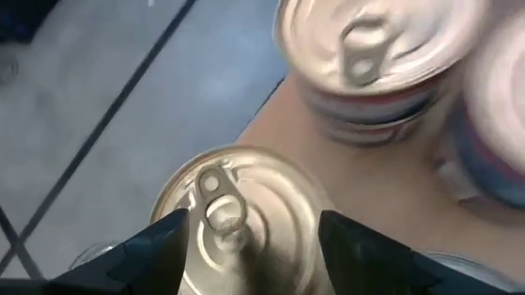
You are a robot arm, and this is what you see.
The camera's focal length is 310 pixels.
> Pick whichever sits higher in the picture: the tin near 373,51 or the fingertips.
the tin near 373,51
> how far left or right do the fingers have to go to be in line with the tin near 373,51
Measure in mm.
52 mm right
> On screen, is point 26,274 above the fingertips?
no
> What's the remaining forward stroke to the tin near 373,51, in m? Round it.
0.04 m
